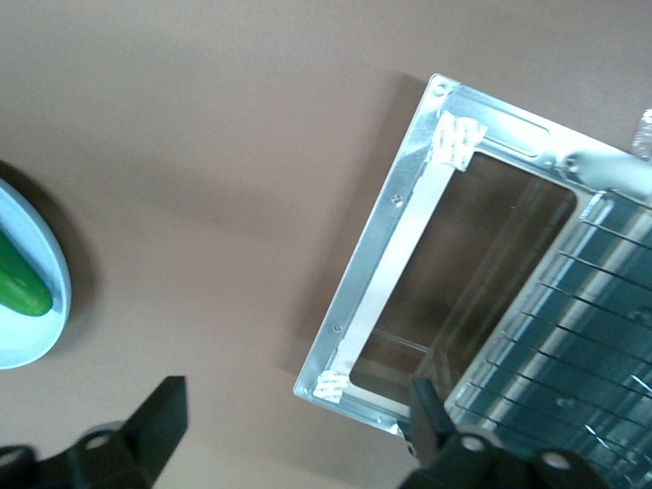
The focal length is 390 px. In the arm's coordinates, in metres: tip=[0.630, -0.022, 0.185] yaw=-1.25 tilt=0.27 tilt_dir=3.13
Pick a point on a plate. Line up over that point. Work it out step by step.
Plate: at (28, 338)
Spot straight below the gripper: (339, 223)
Offset right in the picture ≈ -0.315 m
Offset up in the picture ≈ -0.121 m
Picture right, in the arm's axes = (cos(yaw), sin(yaw)) = (cos(-1.25), sin(-1.25)) = (0.315, -0.949)
Picture up, in the arm's axes = (-sin(yaw), cos(yaw)) = (0.949, 0.315)
Move = offset right * picture right + offset up * picture up = -0.315 * (0.315, -0.949) + (-0.121) * (0.949, 0.315) = (-0.214, 0.261) m
Goal = tip + move = (0.630, -0.022) + (-0.214, 0.261) = (0.416, 0.239) m
Length of the move = sqrt((-0.214)^2 + 0.261^2) = 0.338 m
Lined up to begin with (within 0.02 m)? 0.338 >= 0.02, so no
